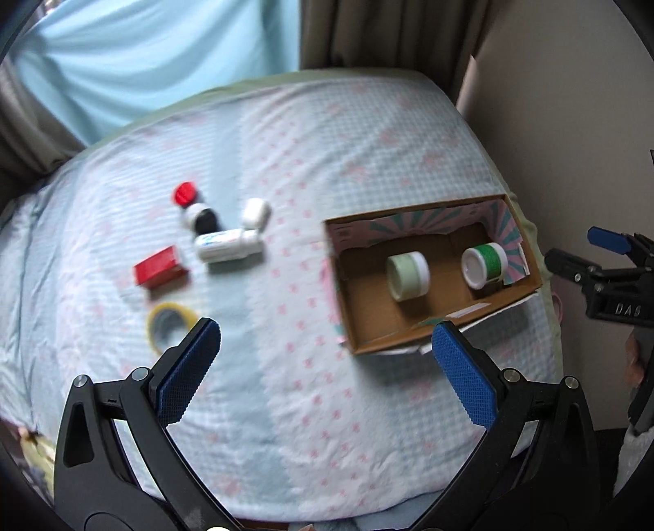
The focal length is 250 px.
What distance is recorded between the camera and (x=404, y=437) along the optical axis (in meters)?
0.296

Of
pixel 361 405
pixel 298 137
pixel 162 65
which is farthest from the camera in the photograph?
pixel 162 65

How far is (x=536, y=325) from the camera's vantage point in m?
0.346

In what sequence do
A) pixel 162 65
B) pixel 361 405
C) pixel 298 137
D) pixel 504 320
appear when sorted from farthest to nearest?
pixel 162 65
pixel 298 137
pixel 504 320
pixel 361 405

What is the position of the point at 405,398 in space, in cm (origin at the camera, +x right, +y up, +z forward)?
(11.8, -22.7, 32.3)

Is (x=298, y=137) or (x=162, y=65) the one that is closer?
(x=298, y=137)

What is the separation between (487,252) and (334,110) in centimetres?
45.5

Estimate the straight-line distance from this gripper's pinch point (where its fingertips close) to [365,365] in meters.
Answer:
0.265

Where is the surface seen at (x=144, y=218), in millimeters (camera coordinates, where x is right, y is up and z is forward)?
(-398, 67, 438)

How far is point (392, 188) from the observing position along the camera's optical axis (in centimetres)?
45.6

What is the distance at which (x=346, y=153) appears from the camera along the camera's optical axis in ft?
1.592

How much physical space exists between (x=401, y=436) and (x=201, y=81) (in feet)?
3.911

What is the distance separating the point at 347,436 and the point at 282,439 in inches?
3.92

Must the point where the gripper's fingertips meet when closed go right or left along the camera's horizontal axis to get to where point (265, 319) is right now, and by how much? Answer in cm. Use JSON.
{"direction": "left", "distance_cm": 9.9}

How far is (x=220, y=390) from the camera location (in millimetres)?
329

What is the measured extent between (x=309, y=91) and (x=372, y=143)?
0.239 metres

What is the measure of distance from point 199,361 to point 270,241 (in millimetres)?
345

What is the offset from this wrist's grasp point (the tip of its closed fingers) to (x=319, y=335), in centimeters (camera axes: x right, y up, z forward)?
(-1.3, -9.7, 23.9)

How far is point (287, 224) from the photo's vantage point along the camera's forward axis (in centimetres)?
43.4

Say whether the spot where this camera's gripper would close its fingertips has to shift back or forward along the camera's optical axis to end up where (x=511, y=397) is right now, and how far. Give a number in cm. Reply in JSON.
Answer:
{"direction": "back", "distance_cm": 7.8}

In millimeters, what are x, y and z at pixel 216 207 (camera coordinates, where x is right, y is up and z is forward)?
(-216, 81, 447)

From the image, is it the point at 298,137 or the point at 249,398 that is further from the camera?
the point at 298,137

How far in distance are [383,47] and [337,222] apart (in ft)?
2.270

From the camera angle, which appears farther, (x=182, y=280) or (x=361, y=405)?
(x=182, y=280)

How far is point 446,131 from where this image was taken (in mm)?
518

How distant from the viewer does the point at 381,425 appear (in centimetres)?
30.8

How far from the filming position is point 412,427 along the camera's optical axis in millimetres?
302
